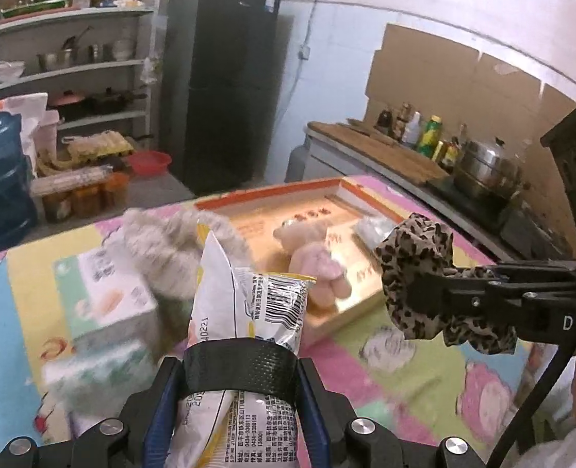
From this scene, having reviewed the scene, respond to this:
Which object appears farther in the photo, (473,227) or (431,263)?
(473,227)

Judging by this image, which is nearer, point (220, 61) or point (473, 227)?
point (473, 227)

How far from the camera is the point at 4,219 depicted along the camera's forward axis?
2.143 ft

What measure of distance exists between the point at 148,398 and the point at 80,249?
32.1 cm

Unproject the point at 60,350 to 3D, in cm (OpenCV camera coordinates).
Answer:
(-19.6, 9.6, 20.9)

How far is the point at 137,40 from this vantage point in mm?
1701

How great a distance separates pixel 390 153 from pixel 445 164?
0.358 metres

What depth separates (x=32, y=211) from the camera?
745 millimetres

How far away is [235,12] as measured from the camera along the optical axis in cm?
157.4

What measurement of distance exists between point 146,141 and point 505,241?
1.978m

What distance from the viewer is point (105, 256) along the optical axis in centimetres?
22.6

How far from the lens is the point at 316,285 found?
318 mm

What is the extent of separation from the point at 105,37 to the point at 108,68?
9.19 inches

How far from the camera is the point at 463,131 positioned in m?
1.322

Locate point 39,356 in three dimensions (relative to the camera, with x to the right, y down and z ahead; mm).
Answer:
(-212, 99, 197)

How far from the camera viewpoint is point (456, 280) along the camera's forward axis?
5.75 inches

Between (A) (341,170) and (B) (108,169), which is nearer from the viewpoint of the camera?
(B) (108,169)

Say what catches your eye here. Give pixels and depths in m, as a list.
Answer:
- yellow-and-white snack packet (246, 454): 0.074 m
- white-and-green box (102, 291): 0.197 m
